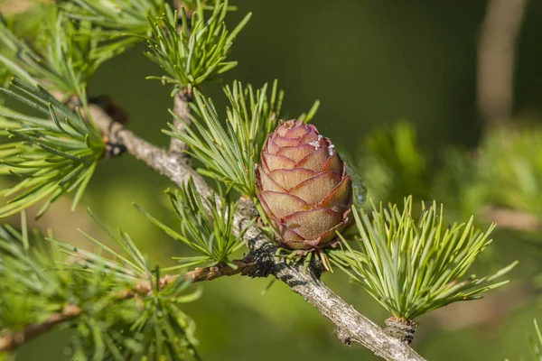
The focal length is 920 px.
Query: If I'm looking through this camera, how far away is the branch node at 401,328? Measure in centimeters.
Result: Close to 19.2 centimetres.
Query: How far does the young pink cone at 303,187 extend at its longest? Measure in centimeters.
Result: It measures roughly 2.8 centimetres.
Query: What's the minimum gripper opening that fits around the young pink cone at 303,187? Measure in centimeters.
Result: Maybe 2.0 centimetres.
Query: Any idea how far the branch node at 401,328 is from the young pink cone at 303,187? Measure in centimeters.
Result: Straight line: 3.6 centimetres.
